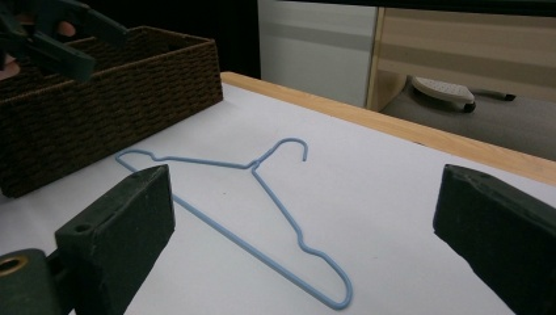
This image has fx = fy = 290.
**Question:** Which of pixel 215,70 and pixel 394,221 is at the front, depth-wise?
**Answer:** pixel 394,221

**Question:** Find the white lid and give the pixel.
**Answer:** No white lid in view, so I can't say.

